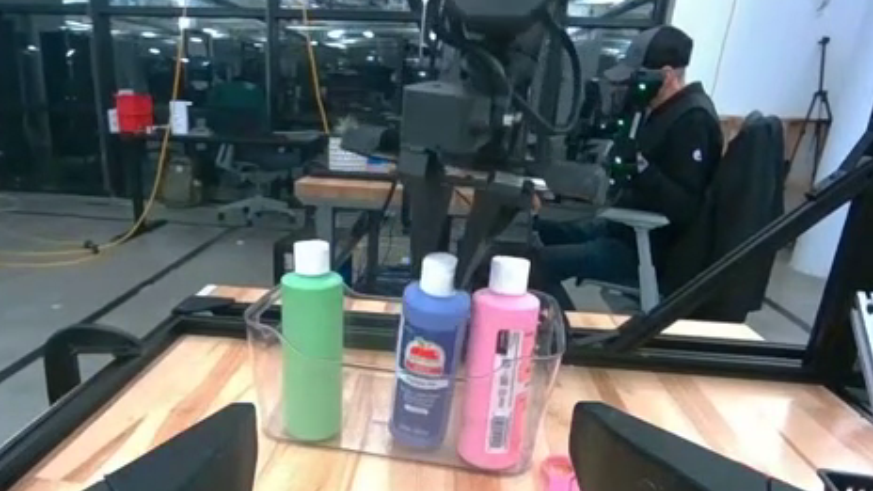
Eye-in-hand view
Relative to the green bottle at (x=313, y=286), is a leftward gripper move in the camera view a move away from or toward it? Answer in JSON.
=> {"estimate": "toward"}
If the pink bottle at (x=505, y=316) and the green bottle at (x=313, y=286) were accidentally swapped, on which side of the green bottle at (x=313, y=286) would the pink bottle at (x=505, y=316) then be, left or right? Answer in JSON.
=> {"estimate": "left"}
